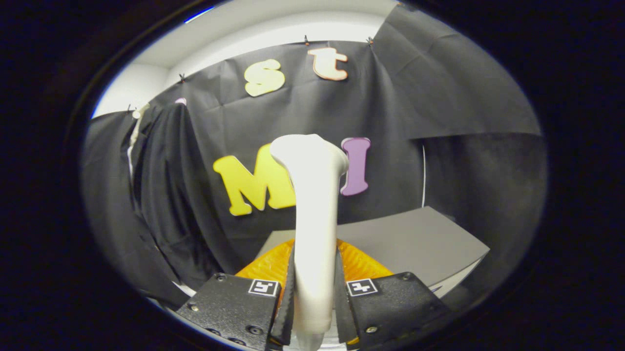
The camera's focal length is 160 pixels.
Question: What distance is the white garment steamer seen at (315, 214) from the camera at? A rough figure will do.
Answer: 118 mm

Question: Estimate depth: the surface at (395, 90). A rough figure will do.
Answer: 537 mm

Question: Which is closest to the camera between the surface at (225, 79) and the surface at (320, 271)?
Answer: The surface at (320, 271)

Question: Which lies at a shorter distance from the camera: the surface at (304, 222) or the surface at (326, 61)?
Answer: The surface at (304, 222)

Question: For this image, determine the depth of the surface at (395, 81). A rough figure will do.
Answer: 506 mm

Question: How far does the surface at (318, 65) sit from the surface at (304, 222)? A rough figure will do.
Answer: 773 mm

Question: What's the distance from my viewpoint to the surface at (318, 65)? A rough figure will do.
Answer: 549 mm

Question: how far between the surface at (320, 271) and the white garment steamer seen at (315, 214)
A rough figure will do.
Answer: 52 mm

